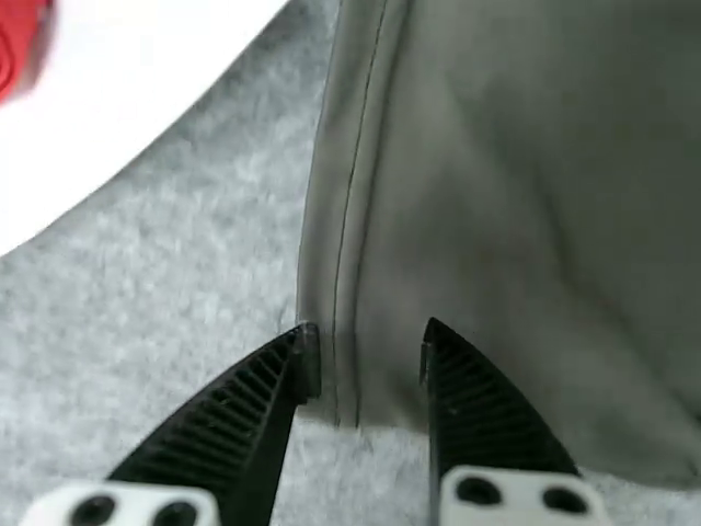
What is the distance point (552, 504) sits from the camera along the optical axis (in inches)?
2.89

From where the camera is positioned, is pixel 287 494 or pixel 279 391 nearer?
pixel 279 391

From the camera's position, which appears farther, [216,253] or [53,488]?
[53,488]

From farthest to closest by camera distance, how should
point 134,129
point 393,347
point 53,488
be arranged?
point 53,488 → point 393,347 → point 134,129

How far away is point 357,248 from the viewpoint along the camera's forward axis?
0.500 ft

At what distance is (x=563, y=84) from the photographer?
0.14 meters

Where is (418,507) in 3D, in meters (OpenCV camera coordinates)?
(0.032, 0.100, 0.199)

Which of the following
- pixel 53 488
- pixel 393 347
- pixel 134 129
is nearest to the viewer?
pixel 134 129

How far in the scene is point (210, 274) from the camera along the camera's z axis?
0.16 metres

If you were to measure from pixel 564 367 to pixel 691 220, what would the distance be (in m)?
0.06

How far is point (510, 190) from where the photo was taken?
148 mm

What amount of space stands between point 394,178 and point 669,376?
0.377 feet

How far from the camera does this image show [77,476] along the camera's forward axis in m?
0.19

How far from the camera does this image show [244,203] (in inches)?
5.92

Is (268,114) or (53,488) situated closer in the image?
(268,114)

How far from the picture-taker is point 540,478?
0.247 ft

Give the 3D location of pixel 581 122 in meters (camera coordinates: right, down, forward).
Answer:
(0.069, -0.038, 0.142)

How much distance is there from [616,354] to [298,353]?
108 millimetres

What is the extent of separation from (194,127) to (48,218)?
5.0cm

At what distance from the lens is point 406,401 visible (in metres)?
0.17

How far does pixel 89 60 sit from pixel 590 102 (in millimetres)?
135

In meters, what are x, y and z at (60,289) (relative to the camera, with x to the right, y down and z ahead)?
(-0.088, 0.010, 0.160)

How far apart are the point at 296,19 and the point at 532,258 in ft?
0.32
